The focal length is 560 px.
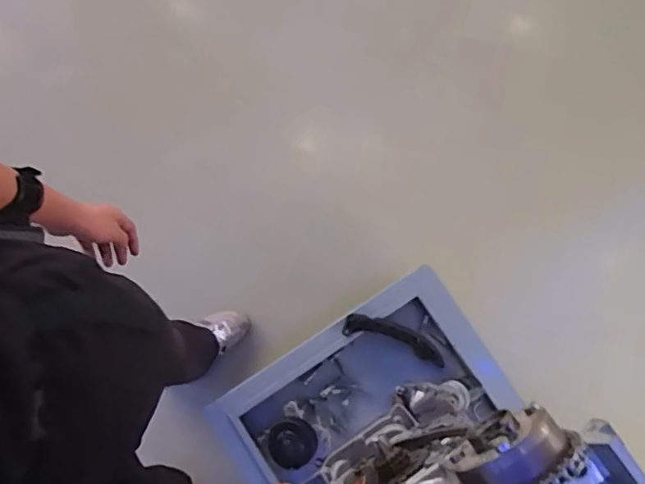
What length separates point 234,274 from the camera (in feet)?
6.322

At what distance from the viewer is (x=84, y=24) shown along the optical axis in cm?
172.6

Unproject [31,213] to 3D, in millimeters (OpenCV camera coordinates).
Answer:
(-331, -32, 632)

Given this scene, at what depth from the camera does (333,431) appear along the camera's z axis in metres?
1.233

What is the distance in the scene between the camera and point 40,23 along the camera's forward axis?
169.4cm

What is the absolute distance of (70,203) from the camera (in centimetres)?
68.5

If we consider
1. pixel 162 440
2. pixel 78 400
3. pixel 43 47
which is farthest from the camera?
pixel 43 47

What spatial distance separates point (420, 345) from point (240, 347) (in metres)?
0.451

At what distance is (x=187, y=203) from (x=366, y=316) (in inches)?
35.40

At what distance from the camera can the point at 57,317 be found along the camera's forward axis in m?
0.475

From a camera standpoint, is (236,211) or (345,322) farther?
(236,211)

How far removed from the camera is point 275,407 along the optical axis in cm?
124.1

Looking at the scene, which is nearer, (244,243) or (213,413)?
(213,413)

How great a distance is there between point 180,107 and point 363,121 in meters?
0.692

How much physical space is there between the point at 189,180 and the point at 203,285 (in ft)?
1.196

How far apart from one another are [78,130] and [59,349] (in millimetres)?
1492

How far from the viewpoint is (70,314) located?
492 mm

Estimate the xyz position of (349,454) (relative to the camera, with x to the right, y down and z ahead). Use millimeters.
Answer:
(42, 336, 880)

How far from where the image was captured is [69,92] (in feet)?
5.727

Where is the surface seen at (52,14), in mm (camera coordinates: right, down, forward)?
(-826, -696, 1698)

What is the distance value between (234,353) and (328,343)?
0.273 metres

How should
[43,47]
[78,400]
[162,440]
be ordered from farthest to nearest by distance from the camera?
1. [43,47]
2. [162,440]
3. [78,400]

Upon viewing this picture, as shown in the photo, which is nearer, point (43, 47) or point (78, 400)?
point (78, 400)
